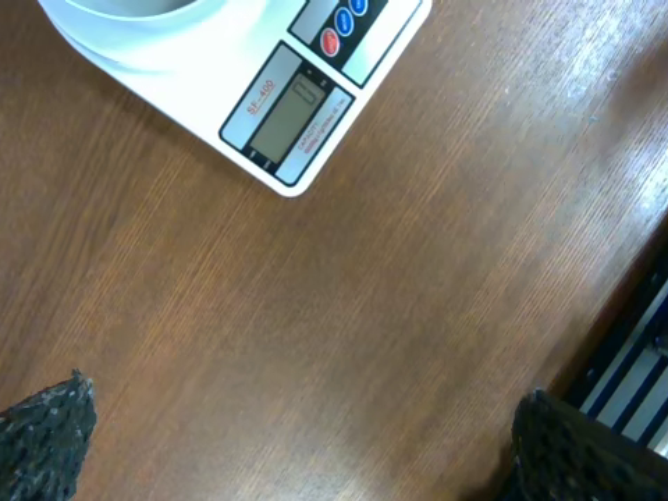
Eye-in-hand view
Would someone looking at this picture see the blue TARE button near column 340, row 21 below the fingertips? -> No
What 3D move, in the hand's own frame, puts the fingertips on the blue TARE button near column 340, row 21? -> Right: 1.7cm, up: 7.7cm, forward: 22.9cm
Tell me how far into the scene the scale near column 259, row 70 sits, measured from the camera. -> Around 26.5cm
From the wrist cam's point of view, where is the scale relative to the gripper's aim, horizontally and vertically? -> Left: 3.0cm, up: 5.1cm
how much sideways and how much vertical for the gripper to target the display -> Left: 0.7cm, up: 3.3cm
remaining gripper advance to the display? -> Around 21.2cm
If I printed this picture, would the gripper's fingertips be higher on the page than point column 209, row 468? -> Yes
